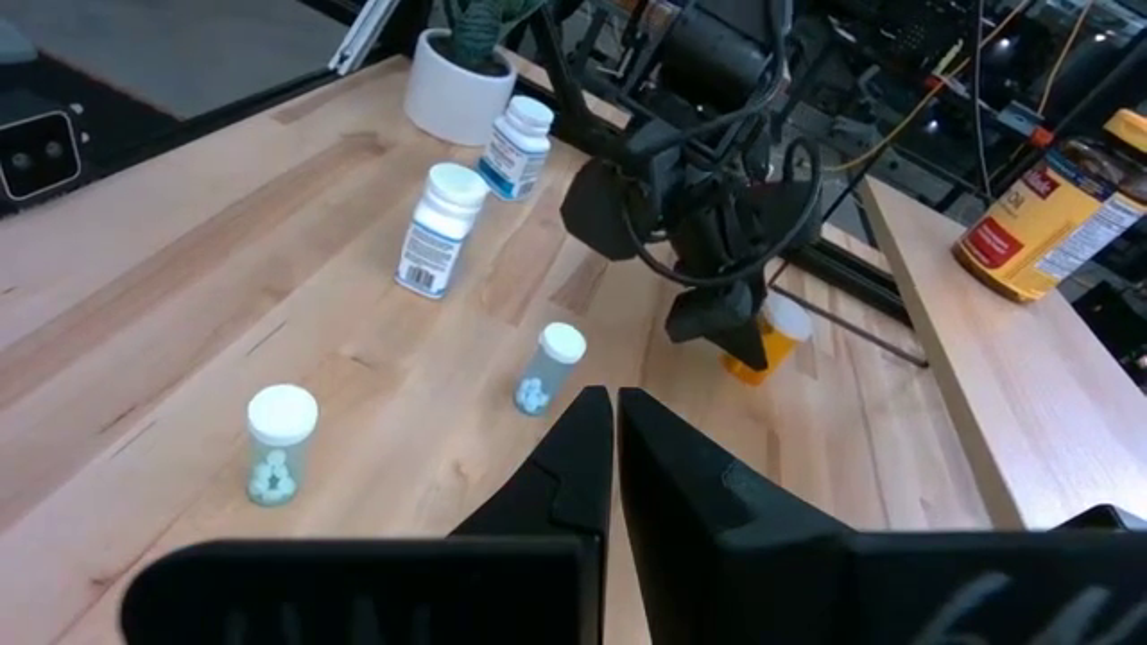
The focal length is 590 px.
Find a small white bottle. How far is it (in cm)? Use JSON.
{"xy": [448, 208], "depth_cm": 37.0}
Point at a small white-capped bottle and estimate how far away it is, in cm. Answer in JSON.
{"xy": [284, 405], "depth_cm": 24.1}
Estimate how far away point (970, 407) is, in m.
0.296
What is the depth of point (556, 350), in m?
0.337
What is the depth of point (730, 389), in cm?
47.6
